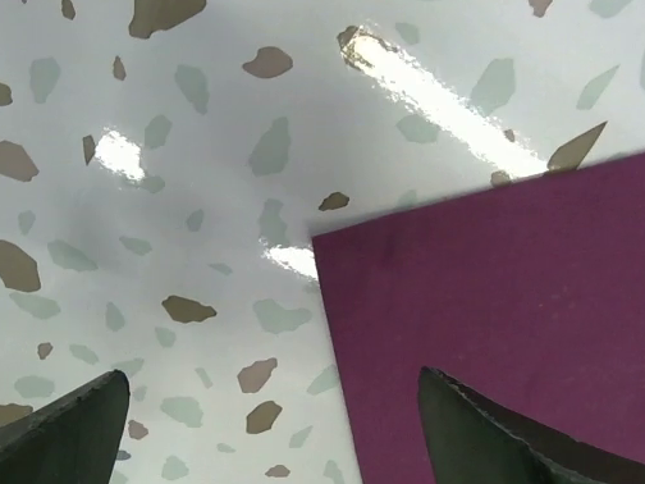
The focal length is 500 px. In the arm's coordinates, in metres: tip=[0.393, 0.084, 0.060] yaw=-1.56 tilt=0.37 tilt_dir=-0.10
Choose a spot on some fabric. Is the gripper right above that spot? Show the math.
Fabric: pixel (550, 290)
Going straight down, the gripper lands at: (272, 305)
Offset right in the picture ~ 0.107 m
Offset up in the picture ~ 0.005 m
Picture right, in the arm's axes = (cos(yaw), sin(yaw)) = (cos(-1.56), sin(-1.56)) = (0.011, -1.000)
Picture up, in the arm's axes = (-sin(yaw), cos(yaw)) = (1.000, 0.011)
Move = offset right * picture right + offset up * picture up = 0.107 * (0.011, -1.000) + 0.005 * (1.000, 0.011) = (0.006, -0.107) m
Target = tip + move = (0.393, 0.084) + (0.006, -0.107) = (0.399, -0.023) m
Distance to move = sqrt(0.006**2 + (-0.107)**2) = 0.107 m
Lined up (within 0.02 m)? 0.107 >= 0.02, so no
